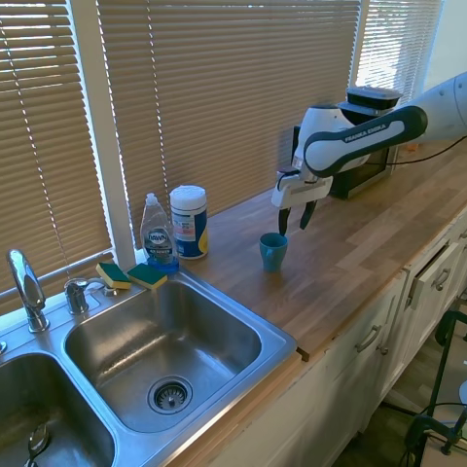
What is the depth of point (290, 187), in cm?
97.7
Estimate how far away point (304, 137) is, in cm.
94.5
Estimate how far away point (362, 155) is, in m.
0.79
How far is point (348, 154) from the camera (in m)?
0.80
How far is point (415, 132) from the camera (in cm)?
71.7
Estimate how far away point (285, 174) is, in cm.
96.3
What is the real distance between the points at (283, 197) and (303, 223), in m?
0.18
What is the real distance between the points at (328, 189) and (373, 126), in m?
0.34
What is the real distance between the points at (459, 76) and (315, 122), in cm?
30.2
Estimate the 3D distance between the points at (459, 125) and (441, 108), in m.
0.04
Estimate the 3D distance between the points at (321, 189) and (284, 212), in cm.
12.8
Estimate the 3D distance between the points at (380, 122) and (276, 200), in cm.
32.1
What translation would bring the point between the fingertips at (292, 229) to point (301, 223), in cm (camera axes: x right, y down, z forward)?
3.0, -1.7, 2.3
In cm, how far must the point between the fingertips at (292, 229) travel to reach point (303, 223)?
4.2
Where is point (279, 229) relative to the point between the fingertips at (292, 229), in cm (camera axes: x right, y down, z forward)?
-4.0, 0.0, -3.0
